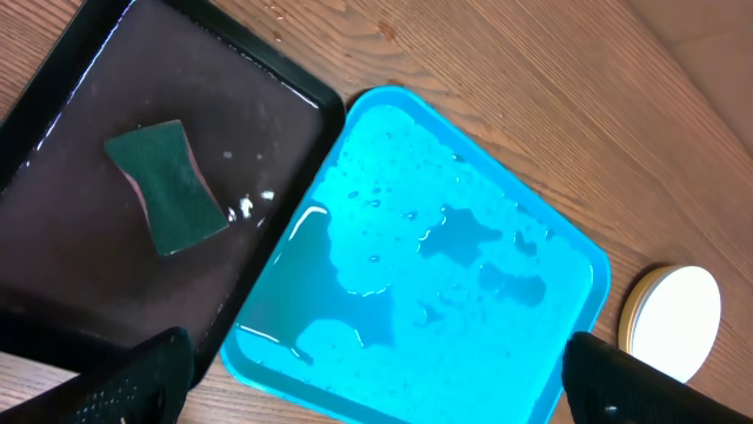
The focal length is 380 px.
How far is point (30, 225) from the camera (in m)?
0.271
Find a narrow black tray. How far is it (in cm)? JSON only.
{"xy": [74, 349], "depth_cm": 27.6}
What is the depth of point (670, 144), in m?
0.547
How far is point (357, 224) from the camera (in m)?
0.368
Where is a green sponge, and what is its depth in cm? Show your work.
Pixel: (150, 153)
Edges: (140, 130), (194, 243)
Span in pixels = √((194 − 140)² + (243 − 130)²) = 125 px
True span ≈ 8.9 cm
Depth = focal length × true span ÷ span in pixels = 380 × 8.9 ÷ 125 = 27.1 cm
